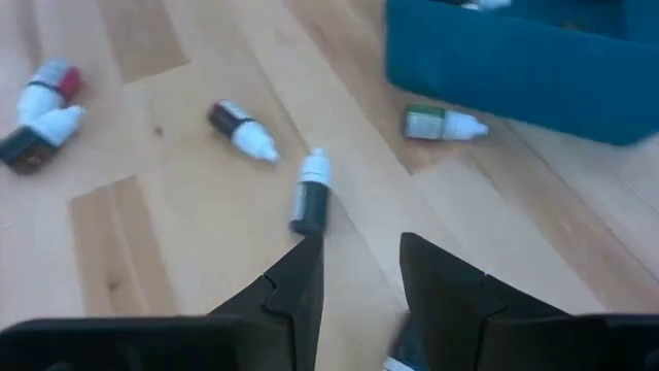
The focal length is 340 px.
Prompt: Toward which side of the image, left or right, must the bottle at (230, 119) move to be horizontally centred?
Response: Right.

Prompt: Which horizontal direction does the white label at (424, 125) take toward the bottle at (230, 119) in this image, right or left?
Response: Left.

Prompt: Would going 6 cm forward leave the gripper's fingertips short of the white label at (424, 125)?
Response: Yes.

